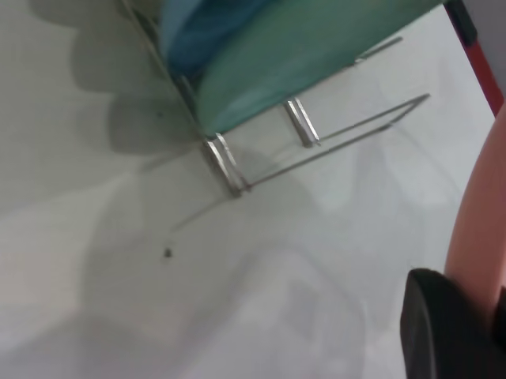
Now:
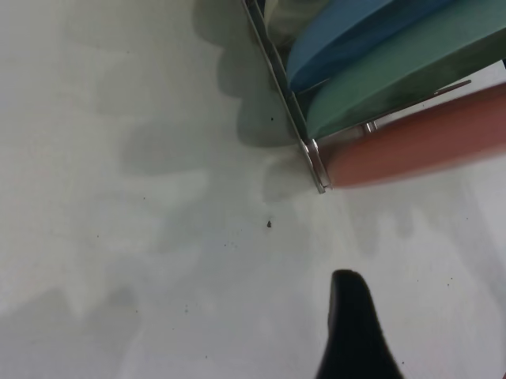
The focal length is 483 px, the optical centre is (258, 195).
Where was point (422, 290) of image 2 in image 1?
[375, 288]
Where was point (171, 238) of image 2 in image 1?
[19, 303]
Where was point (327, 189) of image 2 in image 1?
[243, 193]
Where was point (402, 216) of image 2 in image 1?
[343, 205]
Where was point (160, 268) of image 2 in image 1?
[7, 347]
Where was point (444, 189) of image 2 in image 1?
[389, 163]
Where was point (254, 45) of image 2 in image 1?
[122, 19]
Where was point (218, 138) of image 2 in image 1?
[81, 151]
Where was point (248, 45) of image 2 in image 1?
[114, 20]
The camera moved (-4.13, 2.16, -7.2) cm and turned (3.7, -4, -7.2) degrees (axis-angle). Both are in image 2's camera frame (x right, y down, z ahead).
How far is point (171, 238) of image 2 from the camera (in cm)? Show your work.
In image 1: (19, 303)
Lens distortion: small
With the camera's turn undone = (19, 303) rotated by (-3.7, 4, 7.2) degrees = (43, 304)
Disparity in x = 43 - 171 = -128 px
Pixels from centre = 43 - 258 = -215 px
Depth = (focal length · move right - pixels from centre · move ahead) / disparity = (483 · (-4.13) - (-215) · (-7.2)) / (-128) = (-1994.79 - 1548) / (-128) = -3542.79 / (-128) = 27.7 cm
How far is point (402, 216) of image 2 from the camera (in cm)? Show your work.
In image 1: (343, 205)
Lens distortion: small
With the camera's turn undone = (343, 205) rotated by (-3.7, 4, 7.2) degrees = (375, 250)
Disparity in y = 250 - 216 = 34 px
Pixels from centre = 250 - 195 = 55 px
Depth = (focal length · move down - pixels from centre · move ahead) / disparity = (483 · 2.16 - 55 · (-7.2)) / 34 = (1043.28 - (-396)) / 34 = 1439.28 / 34 = 42.3 cm
